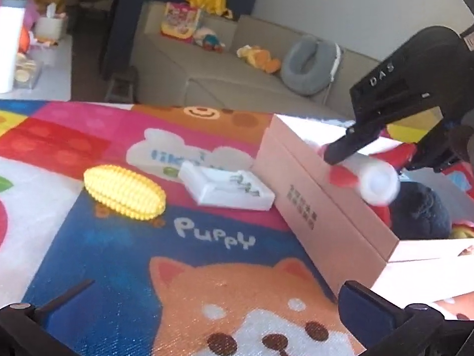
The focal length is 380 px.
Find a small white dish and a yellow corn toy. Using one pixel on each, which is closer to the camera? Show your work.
Small white dish: pixel (227, 188), depth ≈ 32.0 cm
Yellow corn toy: pixel (124, 193), depth ≈ 24.9 cm
Depths: 24.9 < 32.0
Closer: yellow corn toy
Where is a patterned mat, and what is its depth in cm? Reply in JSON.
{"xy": [16, 243], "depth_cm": 20.0}
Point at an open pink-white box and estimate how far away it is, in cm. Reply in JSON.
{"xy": [337, 223], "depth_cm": 25.5}
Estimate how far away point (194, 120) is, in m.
0.494
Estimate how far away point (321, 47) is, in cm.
150.2
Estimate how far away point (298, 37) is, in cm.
176.5
